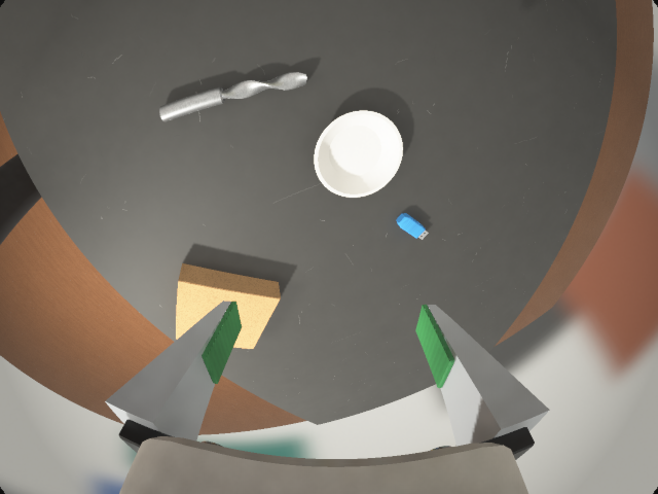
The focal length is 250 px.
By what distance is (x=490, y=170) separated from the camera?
0.254 metres

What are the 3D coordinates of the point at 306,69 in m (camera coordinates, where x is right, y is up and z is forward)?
(-0.016, 0.129, 0.152)

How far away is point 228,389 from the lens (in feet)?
6.553

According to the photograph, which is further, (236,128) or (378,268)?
(378,268)

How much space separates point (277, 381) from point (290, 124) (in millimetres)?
504

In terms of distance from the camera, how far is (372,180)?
0.717 feet

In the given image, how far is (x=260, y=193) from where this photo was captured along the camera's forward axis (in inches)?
8.30

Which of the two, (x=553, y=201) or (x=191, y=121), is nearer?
(x=191, y=121)

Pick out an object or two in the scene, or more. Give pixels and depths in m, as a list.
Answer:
- bowl (358, 153): 0.204 m
- box (225, 286): 0.242 m
- plug (411, 225): 0.266 m

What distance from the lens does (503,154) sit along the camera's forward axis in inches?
9.55

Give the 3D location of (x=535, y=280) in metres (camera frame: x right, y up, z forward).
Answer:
(0.586, -0.095, 0.549)

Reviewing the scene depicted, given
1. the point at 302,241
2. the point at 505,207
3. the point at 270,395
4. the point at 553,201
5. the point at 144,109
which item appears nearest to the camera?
the point at 144,109

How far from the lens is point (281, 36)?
0.131 meters

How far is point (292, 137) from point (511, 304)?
741 millimetres

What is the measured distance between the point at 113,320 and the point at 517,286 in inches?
74.84

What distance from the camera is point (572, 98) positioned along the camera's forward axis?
0.198 metres

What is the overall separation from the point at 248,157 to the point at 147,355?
193.0cm

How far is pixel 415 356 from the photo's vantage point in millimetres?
604
